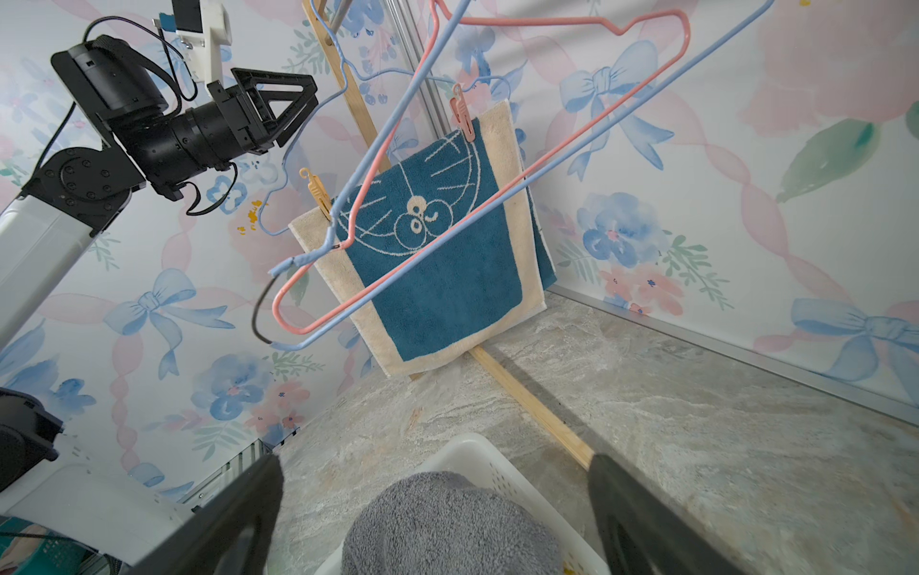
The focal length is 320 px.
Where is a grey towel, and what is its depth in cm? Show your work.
Location: (438, 525)
Edges: (353, 523), (539, 523)
Apparent span = 539 − 353 = 186 px
Actual span ≈ 17.2 cm
Depth = focal length × actual span ÷ apparent span = 320 × 17.2 ÷ 186 = 29.6 cm
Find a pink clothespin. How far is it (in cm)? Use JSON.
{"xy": [467, 122], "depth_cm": 42.8}
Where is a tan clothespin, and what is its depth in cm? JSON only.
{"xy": [317, 188], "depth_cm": 46.3}
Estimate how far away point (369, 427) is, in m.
0.637
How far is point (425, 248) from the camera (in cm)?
49.3
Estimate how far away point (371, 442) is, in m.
0.608
